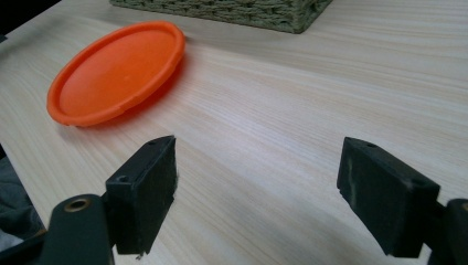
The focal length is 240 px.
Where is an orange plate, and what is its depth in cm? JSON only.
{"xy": [117, 71], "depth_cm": 26.3}
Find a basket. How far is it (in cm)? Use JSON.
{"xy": [286, 16], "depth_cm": 21.5}
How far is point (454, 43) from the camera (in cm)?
16.8
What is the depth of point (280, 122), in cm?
16.9
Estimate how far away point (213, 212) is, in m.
0.14
